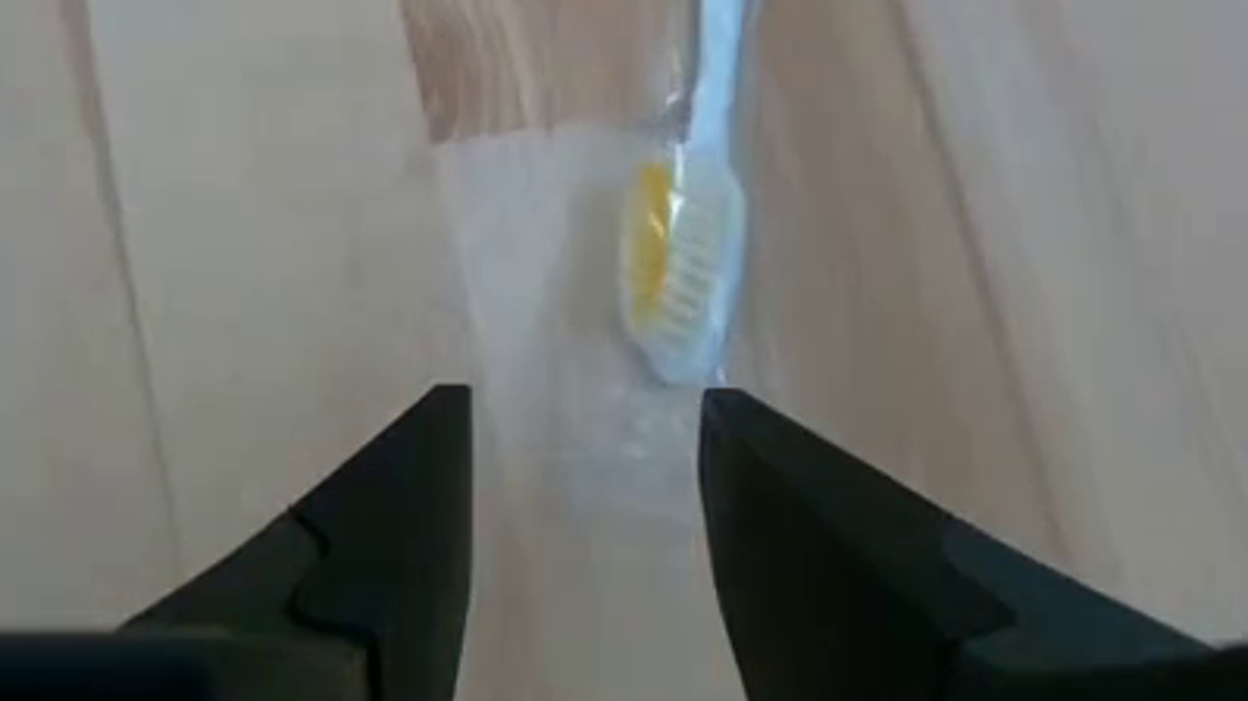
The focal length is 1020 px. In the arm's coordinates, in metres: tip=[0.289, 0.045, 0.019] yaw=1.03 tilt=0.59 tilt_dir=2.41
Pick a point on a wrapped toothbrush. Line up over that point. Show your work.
Wrapped toothbrush: at (705, 61)
Spot straight below the gripper: (539, 438)
Offset right in the picture ≈ 0.026 m
Offset up in the picture ≈ 0.056 m
Picture right, in the arm's axes = (cos(yaw), sin(yaw)) = (cos(1.03), sin(1.03)) = (0.515, 0.857)
Picture up, in the arm's axes = (-sin(yaw), cos(yaw)) = (-0.857, 0.515)
Move = offset right * picture right + offset up * picture up = 0.026 * (0.515, 0.857) + 0.056 * (-0.857, 0.515) = (-0.035, 0.051) m
Goal = tip + move = (0.289, 0.045) + (-0.035, 0.051) = (0.254, 0.096) m
Distance to move = sqrt((-0.035)^2 + 0.051^2) = 0.062 m
Lined up before moving (within 0.02 m)? 0.062 >= 0.02, so no
